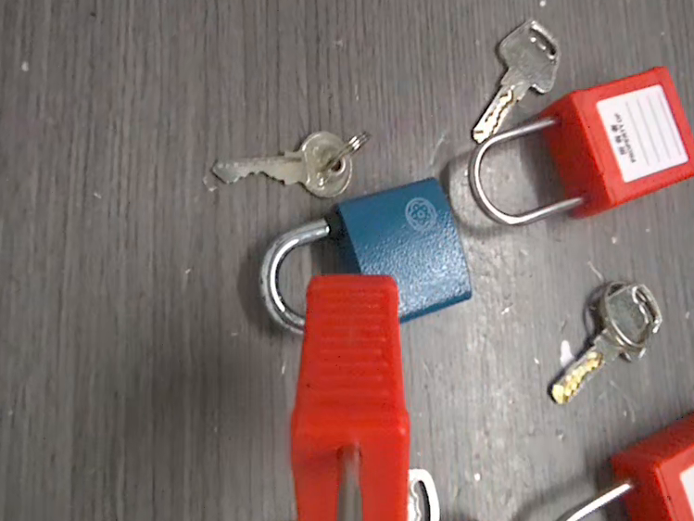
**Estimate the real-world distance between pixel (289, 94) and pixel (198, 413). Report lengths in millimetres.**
~95 mm

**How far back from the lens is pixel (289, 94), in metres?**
~0.196 m

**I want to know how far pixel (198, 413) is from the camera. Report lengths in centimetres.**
~17.4 cm

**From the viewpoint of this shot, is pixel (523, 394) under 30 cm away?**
yes

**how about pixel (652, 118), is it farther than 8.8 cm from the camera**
yes

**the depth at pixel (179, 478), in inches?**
~6.7 in

